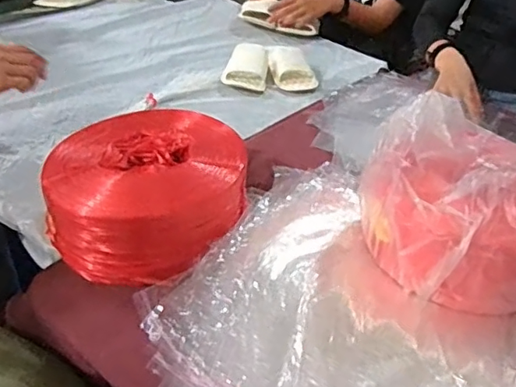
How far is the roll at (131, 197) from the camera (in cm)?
75.5
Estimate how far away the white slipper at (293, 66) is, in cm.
124.7
